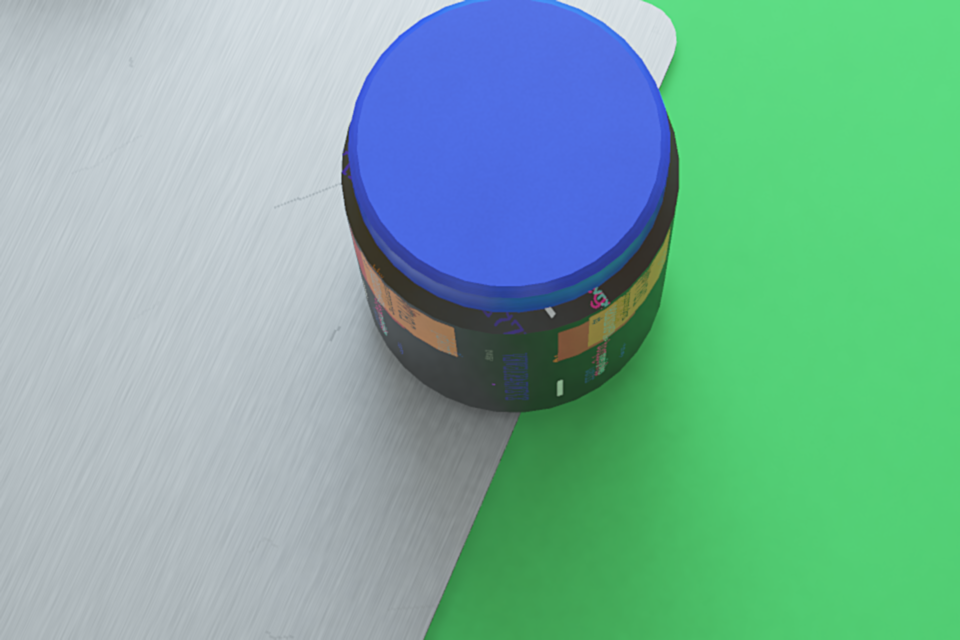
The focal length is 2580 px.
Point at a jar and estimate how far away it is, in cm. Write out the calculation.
Position in the image: (511, 201)
Edge pixels: (344, 206), (676, 206)
Size in the image = 676 - 344 = 332 px
Physical size ≈ 7.2 cm
Depth = focal length × physical size / size in the image = 2580 × 7.2 / 332 = 56.0 cm
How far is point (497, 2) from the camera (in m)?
0.553
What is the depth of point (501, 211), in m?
0.540
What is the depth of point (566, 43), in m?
0.550
